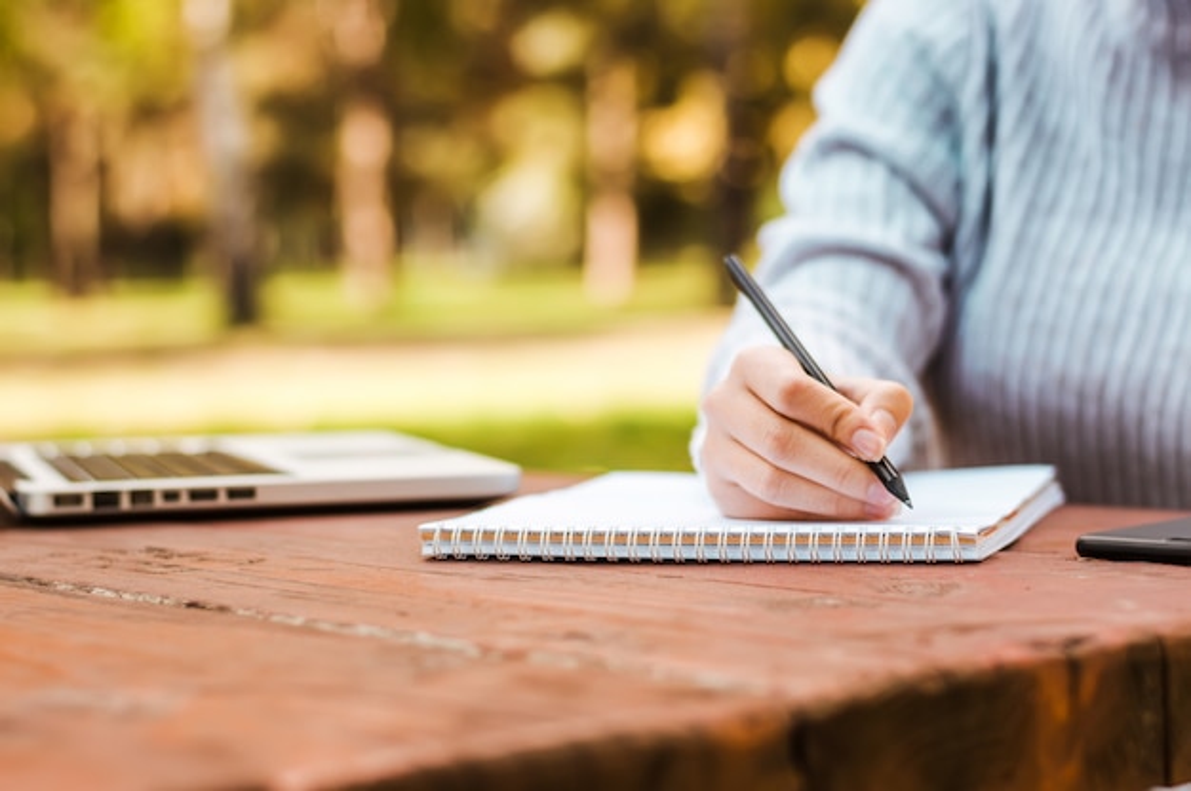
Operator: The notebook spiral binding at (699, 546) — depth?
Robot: Roughly 37.4in.
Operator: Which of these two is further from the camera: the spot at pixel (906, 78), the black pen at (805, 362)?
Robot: Looks like the spot at pixel (906, 78).
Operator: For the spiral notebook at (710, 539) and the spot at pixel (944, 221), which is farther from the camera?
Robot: The spot at pixel (944, 221) is deeper.
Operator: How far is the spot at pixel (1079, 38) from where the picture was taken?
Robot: Close to 52.6in.
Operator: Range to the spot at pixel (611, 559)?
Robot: The spot at pixel (611, 559) sits about 37.7in away.
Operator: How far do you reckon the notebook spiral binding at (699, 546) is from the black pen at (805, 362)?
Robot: Looks like 4.6in.
